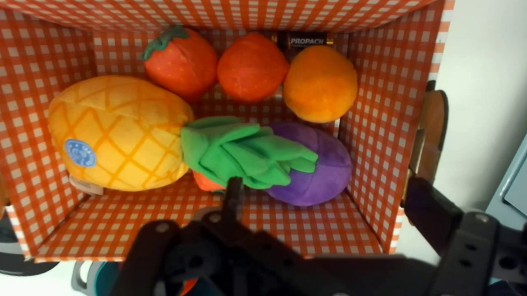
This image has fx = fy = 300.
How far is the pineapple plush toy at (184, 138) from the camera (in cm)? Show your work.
Physical span ≈ 17.3 cm
Edge pixels: (49, 126), (312, 151)
Span in the image = √((312 − 49)² + (151 − 126)²) = 264 px
Distance from the camera = focal length × physical span / span in the image = 300 × 17.3 / 264 = 19.7 cm
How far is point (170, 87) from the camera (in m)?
0.215
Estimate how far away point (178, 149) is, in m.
0.208
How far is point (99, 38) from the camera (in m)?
0.244
